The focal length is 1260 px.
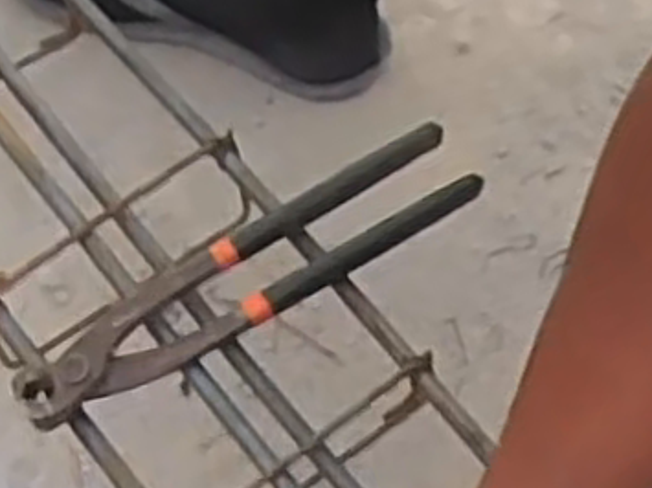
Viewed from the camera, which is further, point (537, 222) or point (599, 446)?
point (537, 222)

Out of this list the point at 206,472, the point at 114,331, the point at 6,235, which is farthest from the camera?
the point at 6,235

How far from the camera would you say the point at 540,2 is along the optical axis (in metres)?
0.888

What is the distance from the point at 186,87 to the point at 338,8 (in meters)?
0.145

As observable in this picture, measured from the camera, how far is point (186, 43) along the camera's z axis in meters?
0.846

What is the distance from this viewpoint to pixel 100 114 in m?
0.802

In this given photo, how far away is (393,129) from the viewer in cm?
82.0

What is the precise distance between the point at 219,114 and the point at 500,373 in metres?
0.255

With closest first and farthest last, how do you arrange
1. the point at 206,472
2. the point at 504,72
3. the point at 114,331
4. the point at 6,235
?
the point at 114,331, the point at 206,472, the point at 6,235, the point at 504,72

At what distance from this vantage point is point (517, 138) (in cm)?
81.3

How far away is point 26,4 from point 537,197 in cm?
34.6

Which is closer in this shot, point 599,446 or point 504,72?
point 599,446

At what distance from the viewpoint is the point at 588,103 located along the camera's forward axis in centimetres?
83.2

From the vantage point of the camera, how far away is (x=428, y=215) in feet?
1.950

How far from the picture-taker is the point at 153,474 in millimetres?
683

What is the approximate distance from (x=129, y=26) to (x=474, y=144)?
23.8 cm

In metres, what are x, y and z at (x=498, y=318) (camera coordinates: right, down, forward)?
(0.102, 0.044, 0.741)

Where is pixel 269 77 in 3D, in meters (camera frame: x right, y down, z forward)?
(-0.037, -0.110, 0.839)

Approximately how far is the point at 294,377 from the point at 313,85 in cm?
20.5

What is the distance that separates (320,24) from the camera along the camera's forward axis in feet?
2.458

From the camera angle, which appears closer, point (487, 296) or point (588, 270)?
point (588, 270)

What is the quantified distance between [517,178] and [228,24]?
0.204 metres

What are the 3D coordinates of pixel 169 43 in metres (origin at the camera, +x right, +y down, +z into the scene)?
(-0.103, -0.133, 0.844)
